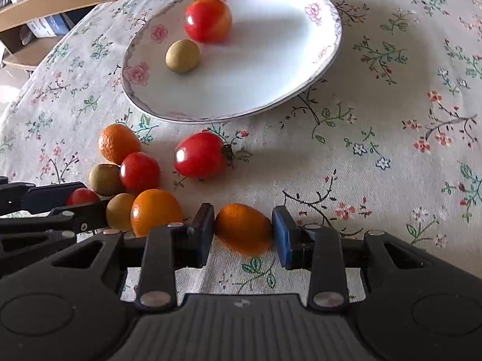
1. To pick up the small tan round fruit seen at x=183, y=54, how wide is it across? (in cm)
2.9 cm
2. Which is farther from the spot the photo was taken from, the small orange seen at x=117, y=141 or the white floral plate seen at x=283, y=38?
the white floral plate
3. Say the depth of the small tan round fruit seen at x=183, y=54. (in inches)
9.1 in
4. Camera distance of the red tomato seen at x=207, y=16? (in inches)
9.2 in
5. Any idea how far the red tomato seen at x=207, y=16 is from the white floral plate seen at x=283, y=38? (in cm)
6.9 cm
